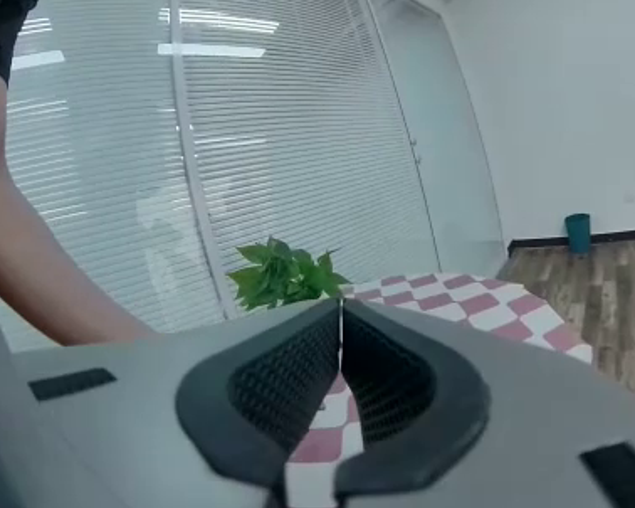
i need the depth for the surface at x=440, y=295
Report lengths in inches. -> 25.9
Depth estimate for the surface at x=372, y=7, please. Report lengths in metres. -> 1.029
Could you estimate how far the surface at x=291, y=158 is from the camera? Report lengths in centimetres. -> 88.4
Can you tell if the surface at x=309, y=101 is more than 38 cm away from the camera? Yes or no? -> yes
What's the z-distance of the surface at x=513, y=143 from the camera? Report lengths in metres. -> 1.682
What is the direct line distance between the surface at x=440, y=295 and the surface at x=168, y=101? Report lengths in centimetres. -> 98.6
